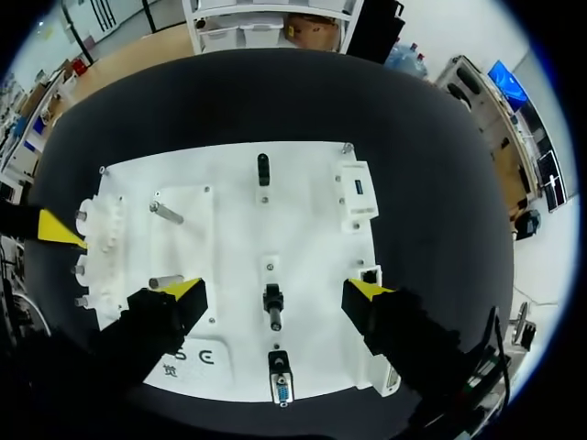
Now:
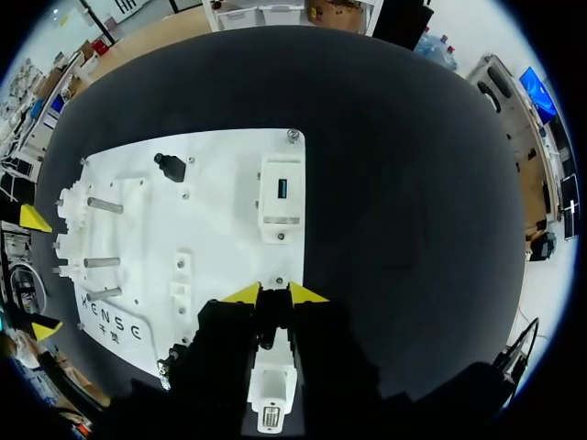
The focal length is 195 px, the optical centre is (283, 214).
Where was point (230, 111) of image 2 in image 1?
[284, 125]
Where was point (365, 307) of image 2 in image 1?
[414, 273]
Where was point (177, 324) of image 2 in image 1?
[264, 333]
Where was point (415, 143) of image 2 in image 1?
[421, 150]
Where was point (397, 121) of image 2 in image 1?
[407, 134]
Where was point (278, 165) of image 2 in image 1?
[350, 169]
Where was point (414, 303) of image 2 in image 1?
[442, 267]
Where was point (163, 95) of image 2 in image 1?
[200, 106]
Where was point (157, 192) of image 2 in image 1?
[227, 198]
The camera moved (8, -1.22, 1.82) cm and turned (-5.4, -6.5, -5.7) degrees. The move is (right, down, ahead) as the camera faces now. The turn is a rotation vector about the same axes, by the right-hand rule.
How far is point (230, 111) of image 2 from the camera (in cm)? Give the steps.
In image 1: (284, 125)
Lens distortion: too large to triangulate
Depth by eye ≈ 15.6 cm
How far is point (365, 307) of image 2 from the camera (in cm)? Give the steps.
In image 1: (414, 273)
Lens distortion: too large to triangulate
Depth by eye ≈ 12.7 cm
